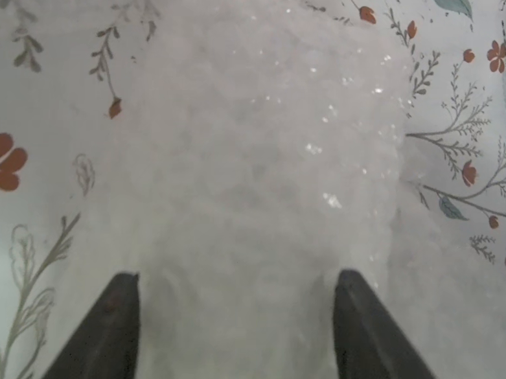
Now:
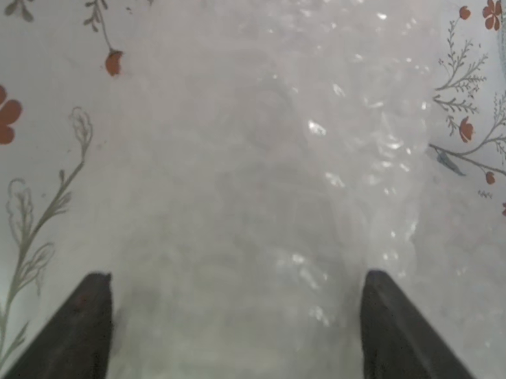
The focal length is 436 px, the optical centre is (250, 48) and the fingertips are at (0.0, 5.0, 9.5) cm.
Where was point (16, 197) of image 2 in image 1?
[19, 243]
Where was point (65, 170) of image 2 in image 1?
[66, 217]
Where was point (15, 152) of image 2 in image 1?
[20, 199]
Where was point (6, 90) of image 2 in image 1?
[12, 138]
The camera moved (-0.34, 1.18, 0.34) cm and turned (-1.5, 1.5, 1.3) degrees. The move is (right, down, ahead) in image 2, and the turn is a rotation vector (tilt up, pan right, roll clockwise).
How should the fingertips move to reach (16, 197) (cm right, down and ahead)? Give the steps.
In image 1: (19, 243)
Lens distortion: small
Corrected for the turn = (19, 243) rotated by (1.5, -1.5, -1.3) degrees = (11, 237)
Parallax in y = 237 - 197 = 40 px
Pixels from centre = 237 - 48 = 189 px
Depth = (focal length * move down - pixels from centre * move ahead) / parallax = (436 * 1.18 - 189 * 0.34) / 40 = (514.48 - 64.26) / 40 = 450.22 / 40 = 11.3 cm
Right of the camera ~ -6.1 cm
Down from the camera ~ 3.6 cm
From the fingertips = (right, down, depth) - fingertips = (-6.1, 3.6, 11.3) - (0.0, 5.0, 9.5) = (-6.1, -1.4, 1.8) cm
Between the fingers? no
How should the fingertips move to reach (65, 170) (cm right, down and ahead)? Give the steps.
In image 1: (66, 217)
Lens distortion: small
Corrected for the turn = (66, 217) rotated by (1.5, -1.5, -1.3) degrees = (58, 210)
Parallax in y = 210 - 170 = 40 px
Pixels from centre = 210 - 48 = 162 px
Depth = (focal length * move down - pixels from centre * move ahead) / parallax = (436 * 1.18 - 162 * 0.34) / 40 = (514.48 - 55.08) / 40 = 459.4 / 40 = 11.5 cm
Right of the camera ~ -4.9 cm
Down from the camera ~ 3.0 cm
From the fingertips = (right, down, depth) - fingertips = (-4.9, 3.0, 11.5) - (0.0, 5.0, 9.5) = (-4.9, -2.0, 2.0) cm
Between the fingers? no
